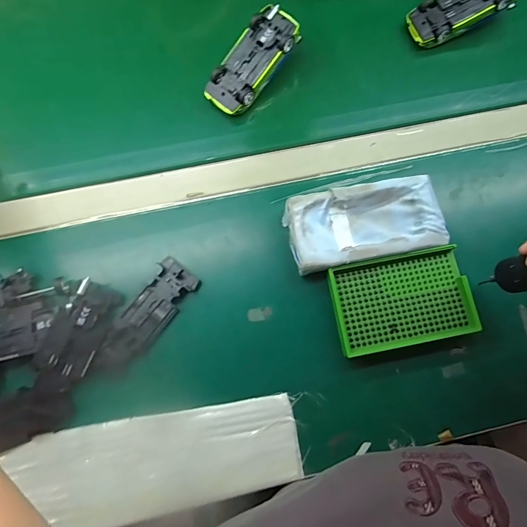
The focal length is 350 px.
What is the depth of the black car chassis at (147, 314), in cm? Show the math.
Opposite edges: (185, 268), (102, 370)
Actual span ≈ 13.6 cm
Span in the image = √((185 − 102)² + (370 − 268)²) = 132 px
Depth = focal length × actual span / span in the image = 350 × 13.6 / 132 = 36.1 cm
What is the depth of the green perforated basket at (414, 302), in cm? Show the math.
Opposite edges: (334, 314), (469, 287)
Actual span ≈ 14.3 cm
Span in the image = √((469 − 334)² + (314 − 287)²) = 138 px
Depth = focal length × actual span / span in the image = 350 × 14.3 / 138 = 36.3 cm
